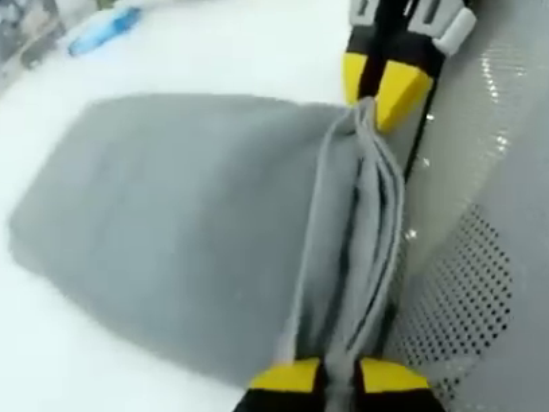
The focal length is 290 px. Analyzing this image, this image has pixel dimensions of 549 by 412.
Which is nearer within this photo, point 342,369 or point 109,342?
point 342,369

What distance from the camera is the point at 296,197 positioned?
0.552 feet

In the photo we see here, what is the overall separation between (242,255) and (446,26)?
174 millimetres

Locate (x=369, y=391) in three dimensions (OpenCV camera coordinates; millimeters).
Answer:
(29, 60, 74)

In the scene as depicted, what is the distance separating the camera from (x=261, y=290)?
142 mm

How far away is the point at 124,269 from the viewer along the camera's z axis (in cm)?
15.8

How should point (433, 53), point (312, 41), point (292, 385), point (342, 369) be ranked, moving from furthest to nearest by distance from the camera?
point (312, 41) → point (433, 53) → point (342, 369) → point (292, 385)

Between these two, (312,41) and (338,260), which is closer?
(338,260)

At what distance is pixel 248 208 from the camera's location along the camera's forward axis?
0.166 m

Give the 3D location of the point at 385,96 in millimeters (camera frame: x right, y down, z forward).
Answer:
(65, -69, 157)

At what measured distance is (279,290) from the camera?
141mm

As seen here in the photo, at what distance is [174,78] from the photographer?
0.943 ft

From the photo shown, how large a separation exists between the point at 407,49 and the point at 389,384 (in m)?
0.171

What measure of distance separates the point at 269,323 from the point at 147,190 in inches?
4.96

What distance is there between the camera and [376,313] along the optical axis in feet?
0.393

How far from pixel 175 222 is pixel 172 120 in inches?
3.99

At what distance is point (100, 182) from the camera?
0.208 m

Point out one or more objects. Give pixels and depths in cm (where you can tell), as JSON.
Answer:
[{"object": "white table", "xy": [23, 396]}, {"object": "white desk", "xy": [49, 381]}, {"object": "grey towel", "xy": [178, 228], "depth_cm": 16.4}]
